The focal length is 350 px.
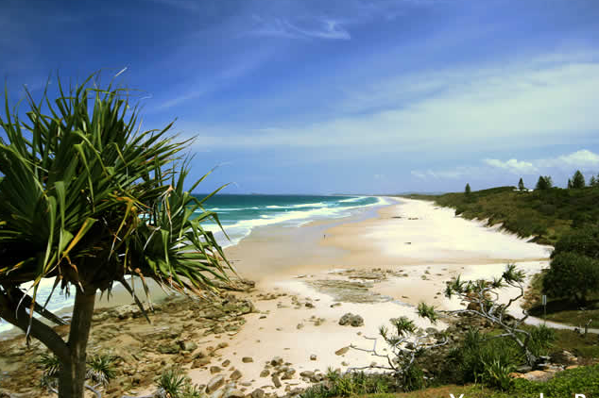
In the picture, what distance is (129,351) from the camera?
9.22m

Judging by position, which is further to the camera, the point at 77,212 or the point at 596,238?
the point at 596,238

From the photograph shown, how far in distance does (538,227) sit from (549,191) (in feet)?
63.6

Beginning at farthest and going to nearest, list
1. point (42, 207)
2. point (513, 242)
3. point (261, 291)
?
point (513, 242)
point (261, 291)
point (42, 207)

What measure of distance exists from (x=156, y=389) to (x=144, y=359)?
1.60m

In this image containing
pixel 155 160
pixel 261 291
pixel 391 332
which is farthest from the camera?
pixel 261 291

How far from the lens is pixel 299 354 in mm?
8964

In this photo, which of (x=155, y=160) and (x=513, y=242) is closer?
(x=155, y=160)

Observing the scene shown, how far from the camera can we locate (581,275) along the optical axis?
36.3 ft

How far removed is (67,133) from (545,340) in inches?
328

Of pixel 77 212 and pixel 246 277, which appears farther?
pixel 246 277

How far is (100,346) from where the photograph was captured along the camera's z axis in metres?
9.34

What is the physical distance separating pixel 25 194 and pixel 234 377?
6.70 meters

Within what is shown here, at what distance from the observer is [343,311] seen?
1191 cm

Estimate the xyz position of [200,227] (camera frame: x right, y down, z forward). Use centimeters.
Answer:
(-93, 27, 329)

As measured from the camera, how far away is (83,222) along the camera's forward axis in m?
2.79

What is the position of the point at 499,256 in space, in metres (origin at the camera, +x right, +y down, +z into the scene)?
(11.67, 3.32, 20.58)

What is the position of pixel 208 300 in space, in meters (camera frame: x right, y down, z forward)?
(-0.78, 0.87, 3.03)

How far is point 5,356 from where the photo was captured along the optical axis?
9320mm

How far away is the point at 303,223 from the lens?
4216cm

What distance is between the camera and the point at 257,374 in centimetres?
810

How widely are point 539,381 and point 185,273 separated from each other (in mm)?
5904

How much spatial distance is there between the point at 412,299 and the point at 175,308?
868 cm
